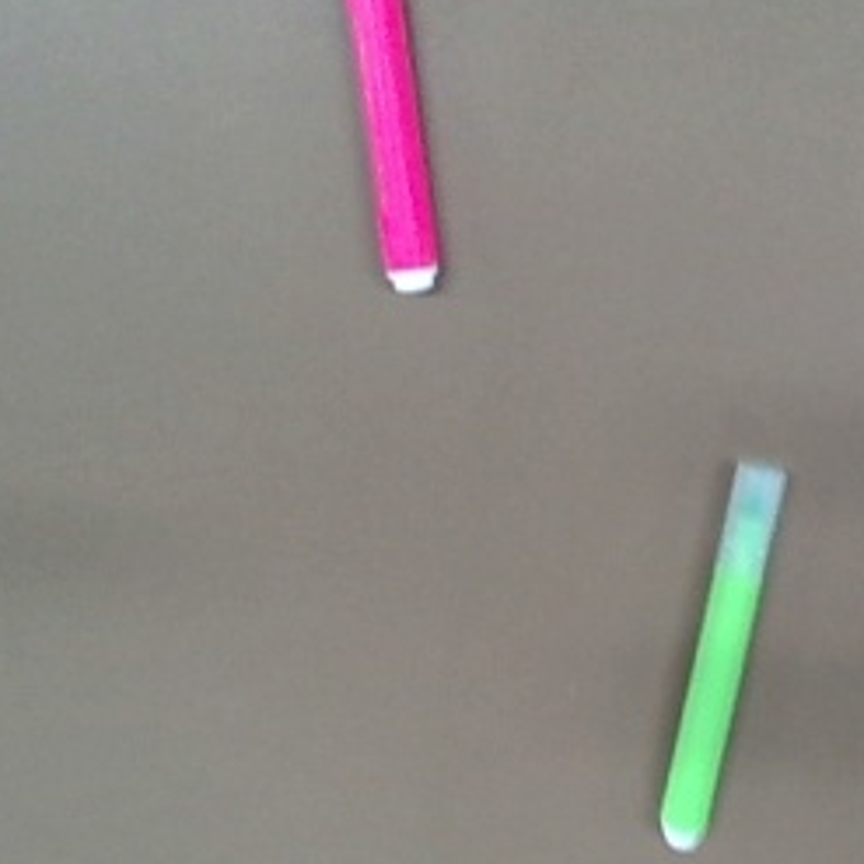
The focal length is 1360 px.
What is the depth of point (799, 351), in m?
0.417
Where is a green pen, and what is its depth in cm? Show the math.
Location: (753, 501)
Endpoints: (678, 847), (764, 461)
Apparent span = √((764 - 678)² + (847 - 461)²) = 395 px
Physical span ≈ 13.3 cm
Depth = focal length × physical span / apparent span = 1360 × 13.3 / 395 = 45.8 cm
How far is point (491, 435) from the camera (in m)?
0.422
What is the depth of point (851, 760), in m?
0.453
